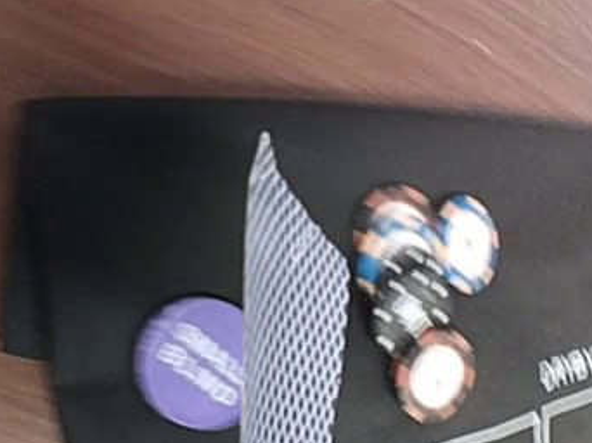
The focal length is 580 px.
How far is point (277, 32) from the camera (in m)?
0.232
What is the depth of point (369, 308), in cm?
22.4
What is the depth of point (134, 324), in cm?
19.6
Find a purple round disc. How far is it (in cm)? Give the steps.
Position in the image: (189, 352)
Edge pixels: (189, 298), (189, 428)
Apparent span = 428 − 298 = 130 px
Real span ≈ 4.6 cm
Distance = focal length × real span ÷ apparent span = 580 × 4.6 ÷ 130 = 20.5 cm
